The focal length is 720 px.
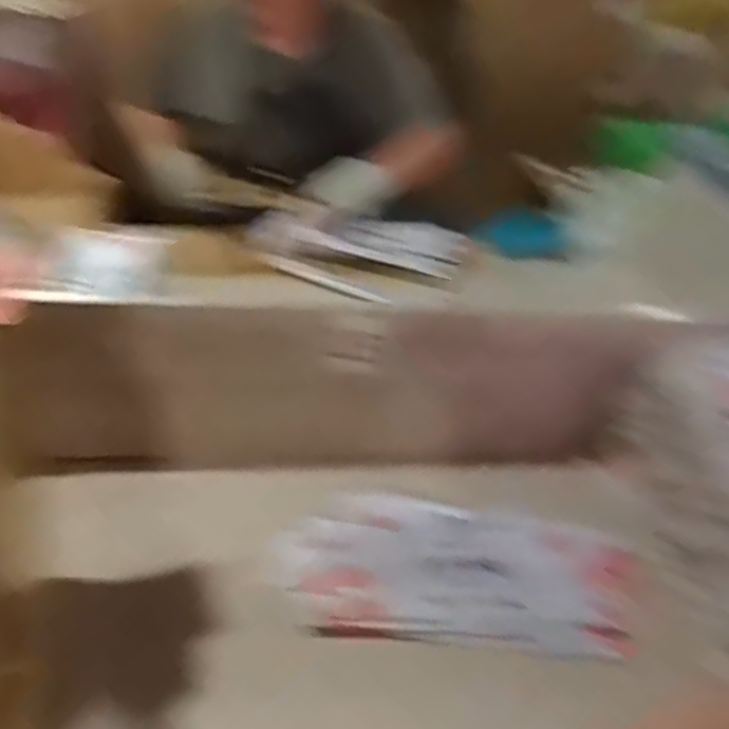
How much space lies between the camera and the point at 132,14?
5.001ft

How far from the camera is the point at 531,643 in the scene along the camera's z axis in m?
0.655

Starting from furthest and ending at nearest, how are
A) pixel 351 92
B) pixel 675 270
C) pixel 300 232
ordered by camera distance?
1. pixel 351 92
2. pixel 300 232
3. pixel 675 270

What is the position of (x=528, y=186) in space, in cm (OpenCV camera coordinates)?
(36.5, -39.6, 160.4)

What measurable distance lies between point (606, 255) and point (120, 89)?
3.862ft

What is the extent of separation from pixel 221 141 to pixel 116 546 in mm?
874

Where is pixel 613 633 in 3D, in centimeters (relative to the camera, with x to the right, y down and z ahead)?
(23.0, 24.8, 66.6)

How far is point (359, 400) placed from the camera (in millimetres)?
809

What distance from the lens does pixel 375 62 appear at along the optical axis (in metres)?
1.246

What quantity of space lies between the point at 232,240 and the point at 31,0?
88.7 cm

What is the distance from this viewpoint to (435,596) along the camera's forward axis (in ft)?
2.226

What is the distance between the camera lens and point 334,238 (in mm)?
1175

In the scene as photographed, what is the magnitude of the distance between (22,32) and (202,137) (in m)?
0.695

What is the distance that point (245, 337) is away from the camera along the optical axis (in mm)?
731

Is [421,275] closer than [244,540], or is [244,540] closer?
[244,540]

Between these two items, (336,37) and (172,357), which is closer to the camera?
(172,357)

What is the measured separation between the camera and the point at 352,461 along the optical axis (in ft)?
2.889

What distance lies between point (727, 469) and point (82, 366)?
632 mm

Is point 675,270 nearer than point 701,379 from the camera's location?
No

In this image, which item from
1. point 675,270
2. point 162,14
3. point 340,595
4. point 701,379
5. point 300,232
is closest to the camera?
point 340,595

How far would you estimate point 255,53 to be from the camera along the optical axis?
1400 mm

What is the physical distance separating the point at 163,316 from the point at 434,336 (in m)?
0.279

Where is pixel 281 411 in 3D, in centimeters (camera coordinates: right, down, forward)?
(-9.4, 5.3, 81.6)
